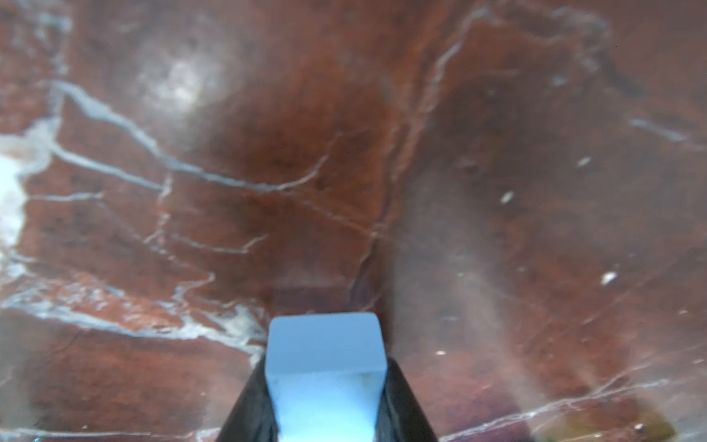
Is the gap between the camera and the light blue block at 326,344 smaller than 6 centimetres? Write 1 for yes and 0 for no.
0

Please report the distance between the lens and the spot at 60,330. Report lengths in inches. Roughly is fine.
Roughly 3 inches.

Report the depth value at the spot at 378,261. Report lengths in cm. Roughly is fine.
It's 8 centimetres away.

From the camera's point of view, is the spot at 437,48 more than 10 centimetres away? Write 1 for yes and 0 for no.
0

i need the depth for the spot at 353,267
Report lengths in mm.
78 millimetres, roughly.

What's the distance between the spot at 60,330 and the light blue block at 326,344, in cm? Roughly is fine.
I'd say 7 centimetres.

